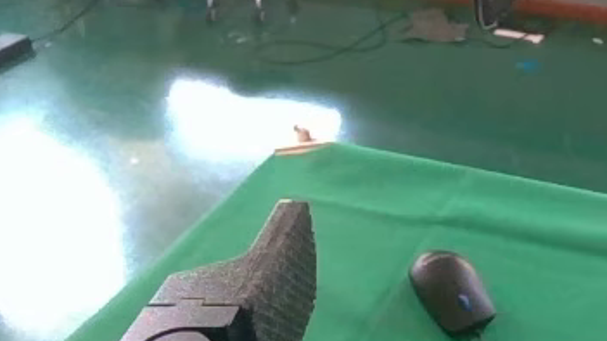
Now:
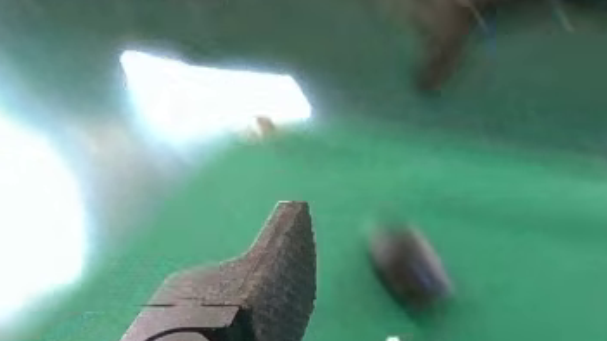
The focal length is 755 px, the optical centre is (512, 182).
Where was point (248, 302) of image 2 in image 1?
on the gripper
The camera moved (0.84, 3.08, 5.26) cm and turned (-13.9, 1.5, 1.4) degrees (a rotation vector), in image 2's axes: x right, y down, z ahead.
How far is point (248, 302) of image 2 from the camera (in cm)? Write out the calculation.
Match in image 1: it moves with the camera, so can't triangulate
Estimated depth ≈ 11.9 cm
